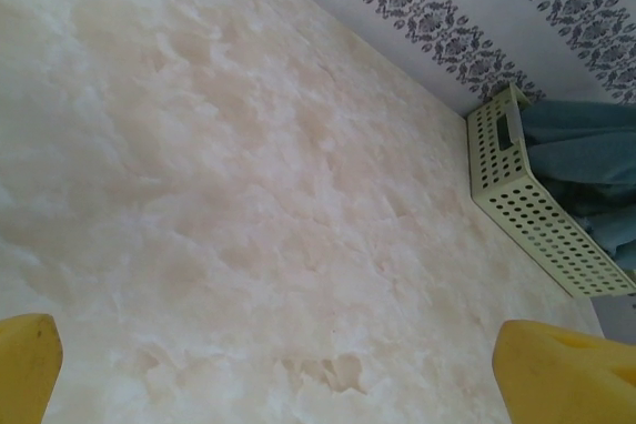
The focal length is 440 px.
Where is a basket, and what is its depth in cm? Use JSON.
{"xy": [506, 190], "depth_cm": 54.2}
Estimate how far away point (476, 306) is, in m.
0.466
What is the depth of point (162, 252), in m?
0.261
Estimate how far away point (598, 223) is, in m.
0.553
